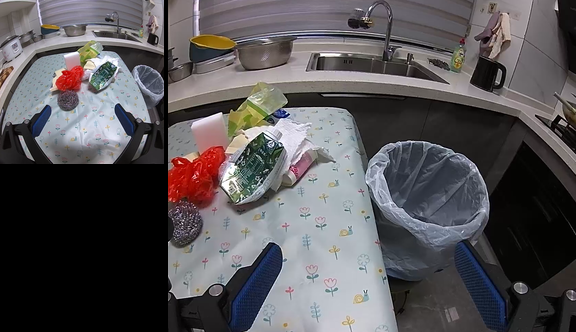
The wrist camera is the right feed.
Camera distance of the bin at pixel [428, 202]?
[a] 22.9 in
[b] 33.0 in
[a] 22.9 in

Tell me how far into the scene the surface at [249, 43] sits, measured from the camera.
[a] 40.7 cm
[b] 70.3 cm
[b] 70.3 cm

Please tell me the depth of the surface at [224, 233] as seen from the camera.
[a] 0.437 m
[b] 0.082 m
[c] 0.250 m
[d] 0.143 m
[c] 0.250 m

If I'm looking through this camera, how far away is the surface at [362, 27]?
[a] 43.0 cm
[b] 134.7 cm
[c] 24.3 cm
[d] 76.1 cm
[d] 76.1 cm

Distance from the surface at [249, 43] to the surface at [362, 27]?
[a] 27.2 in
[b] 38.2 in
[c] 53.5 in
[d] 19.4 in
[d] 19.4 in

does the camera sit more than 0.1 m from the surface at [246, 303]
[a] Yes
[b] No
[b] No

